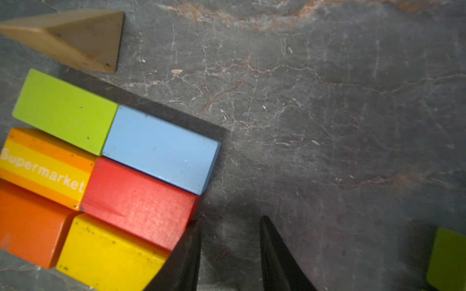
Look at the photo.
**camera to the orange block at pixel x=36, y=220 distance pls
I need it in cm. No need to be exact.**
roughly 9 cm

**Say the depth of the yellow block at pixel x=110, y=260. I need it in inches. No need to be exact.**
roughly 3 in

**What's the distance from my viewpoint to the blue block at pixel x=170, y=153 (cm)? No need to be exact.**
roughly 9 cm

